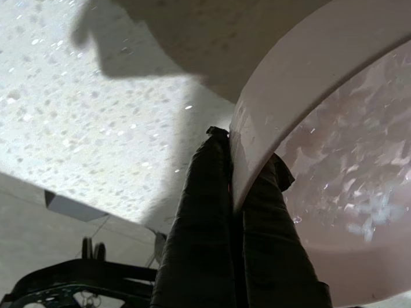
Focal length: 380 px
From this vantage point, how far off is the bowl at (400, 136)? Answer in a sentence.
It's about 15.2 centimetres away.

Find the distance between the spot at pixel (3, 138) and the camera. Tell me briefly.
About 18.1 centimetres.

How far off is the spot at pixel (190, 39) from the bowl at (400, 136)? Tell me briefly.
9.5 centimetres or so.

